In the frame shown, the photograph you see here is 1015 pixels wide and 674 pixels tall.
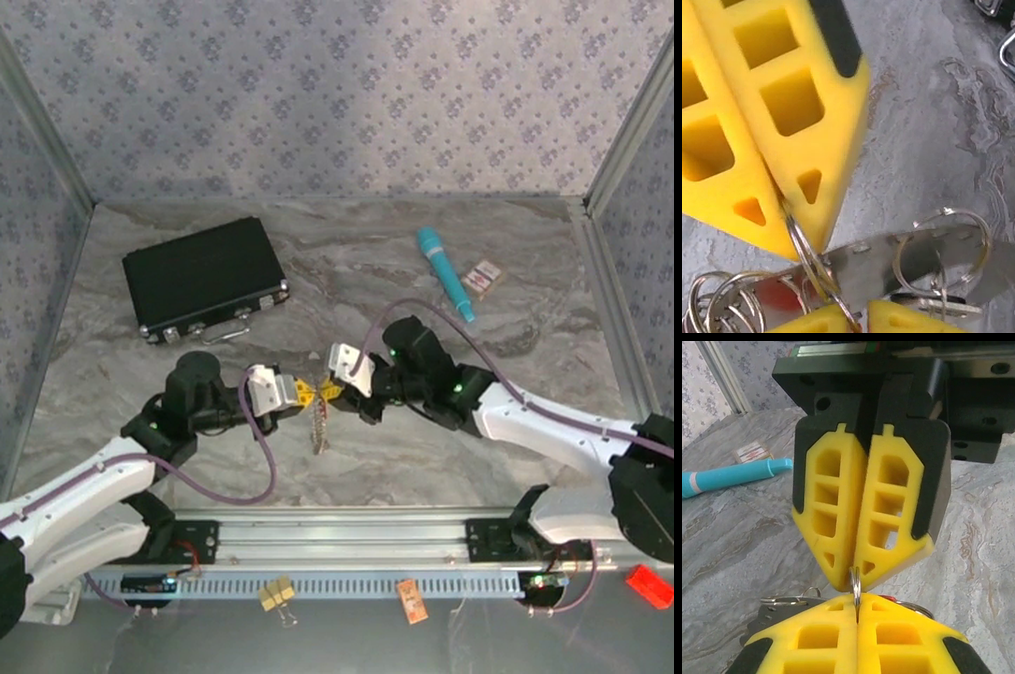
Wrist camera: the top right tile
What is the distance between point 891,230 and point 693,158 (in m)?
0.208

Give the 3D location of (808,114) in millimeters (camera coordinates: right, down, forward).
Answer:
(-8, -11, 89)

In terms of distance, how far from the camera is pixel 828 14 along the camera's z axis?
0.079 metres

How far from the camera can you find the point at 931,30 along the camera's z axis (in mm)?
391

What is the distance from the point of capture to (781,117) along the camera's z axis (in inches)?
3.41

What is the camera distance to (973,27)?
396 mm

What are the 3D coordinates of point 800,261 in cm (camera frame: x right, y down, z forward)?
(-1.0, 2.0, 8.7)

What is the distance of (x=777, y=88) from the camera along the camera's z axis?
0.262 feet

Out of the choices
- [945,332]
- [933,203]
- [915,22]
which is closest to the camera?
[945,332]

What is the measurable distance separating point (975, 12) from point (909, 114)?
0.157 m

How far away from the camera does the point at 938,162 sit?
30.6 centimetres

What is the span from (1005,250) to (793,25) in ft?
0.772

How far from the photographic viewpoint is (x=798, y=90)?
0.082 metres

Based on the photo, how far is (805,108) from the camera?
0.285ft

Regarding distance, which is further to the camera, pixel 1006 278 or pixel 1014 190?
pixel 1014 190

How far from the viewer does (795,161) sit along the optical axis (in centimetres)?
8.1

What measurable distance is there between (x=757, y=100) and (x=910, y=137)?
24.9 centimetres

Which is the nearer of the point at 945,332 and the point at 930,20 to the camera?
the point at 945,332

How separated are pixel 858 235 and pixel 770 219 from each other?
0.640 ft

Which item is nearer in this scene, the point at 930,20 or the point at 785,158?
the point at 785,158

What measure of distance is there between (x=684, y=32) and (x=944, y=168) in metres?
0.251

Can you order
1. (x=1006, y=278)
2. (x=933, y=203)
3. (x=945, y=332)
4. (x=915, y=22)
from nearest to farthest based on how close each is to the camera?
(x=945, y=332), (x=1006, y=278), (x=933, y=203), (x=915, y=22)

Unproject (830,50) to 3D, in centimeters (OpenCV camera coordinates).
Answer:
(-0.3, -2.2, 7.9)
